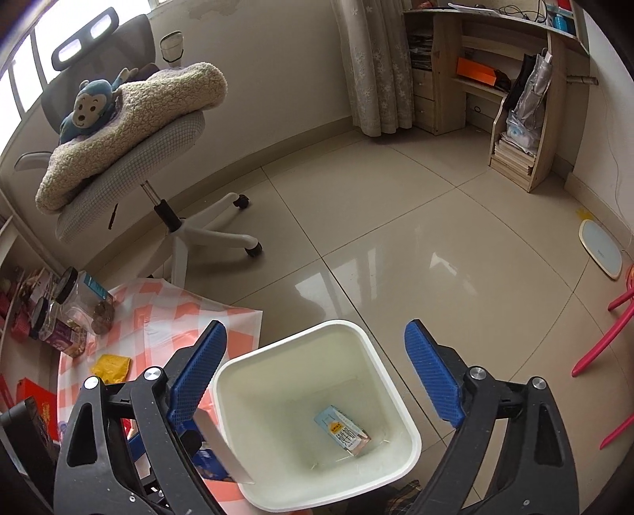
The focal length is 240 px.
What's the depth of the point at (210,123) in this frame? About 97.1 centimetres from the camera.
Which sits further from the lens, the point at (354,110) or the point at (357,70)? The point at (354,110).
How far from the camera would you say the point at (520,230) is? It's roughly 61.7 centimetres from the lens.
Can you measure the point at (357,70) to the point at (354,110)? Roughly 25.6 centimetres in a straight line.
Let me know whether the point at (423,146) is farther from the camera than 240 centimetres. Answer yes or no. no
